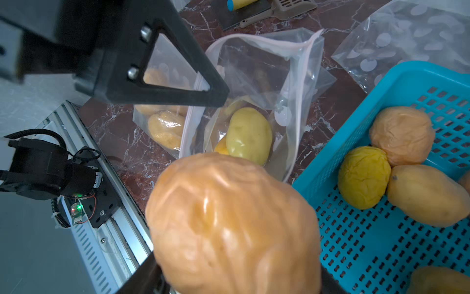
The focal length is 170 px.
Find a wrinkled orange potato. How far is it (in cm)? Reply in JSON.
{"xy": [232, 224], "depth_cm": 5.5}
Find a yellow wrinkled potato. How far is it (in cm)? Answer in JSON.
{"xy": [165, 123], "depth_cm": 30.9}
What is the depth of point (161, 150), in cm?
37.9
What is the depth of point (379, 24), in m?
0.329
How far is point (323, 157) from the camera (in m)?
0.198
